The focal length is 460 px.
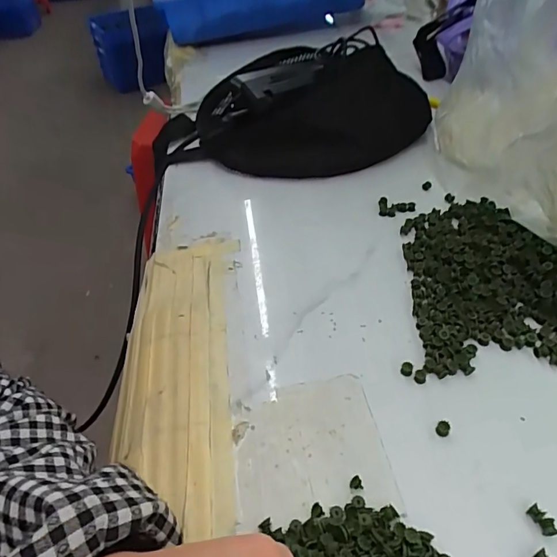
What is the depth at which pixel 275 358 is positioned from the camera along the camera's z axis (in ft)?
1.040

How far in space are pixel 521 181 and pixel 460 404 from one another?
0.178 metres

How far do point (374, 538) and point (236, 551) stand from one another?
4.00 inches

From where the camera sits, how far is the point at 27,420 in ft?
0.884

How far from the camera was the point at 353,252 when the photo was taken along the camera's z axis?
1.273 ft

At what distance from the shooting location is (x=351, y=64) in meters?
0.491

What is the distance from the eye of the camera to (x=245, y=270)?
0.382m

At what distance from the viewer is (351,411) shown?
28.4cm

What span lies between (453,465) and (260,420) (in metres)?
0.113

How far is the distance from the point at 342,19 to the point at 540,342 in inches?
28.38

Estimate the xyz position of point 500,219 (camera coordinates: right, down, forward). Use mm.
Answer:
(186, -49, 387)

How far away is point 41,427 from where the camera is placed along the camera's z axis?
0.270 m

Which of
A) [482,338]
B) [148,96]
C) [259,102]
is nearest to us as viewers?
[482,338]

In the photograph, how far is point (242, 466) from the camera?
264 millimetres

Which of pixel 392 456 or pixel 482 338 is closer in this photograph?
pixel 392 456

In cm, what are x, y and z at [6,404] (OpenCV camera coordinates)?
(-16.7, 7.7, 28.5)

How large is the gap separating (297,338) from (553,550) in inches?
7.16

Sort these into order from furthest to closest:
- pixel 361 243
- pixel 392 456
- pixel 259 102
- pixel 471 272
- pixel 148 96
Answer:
pixel 148 96 > pixel 259 102 > pixel 361 243 > pixel 471 272 > pixel 392 456

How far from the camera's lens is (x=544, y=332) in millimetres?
310

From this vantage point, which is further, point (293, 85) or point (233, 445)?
point (293, 85)

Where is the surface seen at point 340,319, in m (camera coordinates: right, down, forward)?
(0.045, 0.030, 0.340)

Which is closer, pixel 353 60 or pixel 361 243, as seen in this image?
pixel 361 243

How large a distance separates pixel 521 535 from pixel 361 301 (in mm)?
174
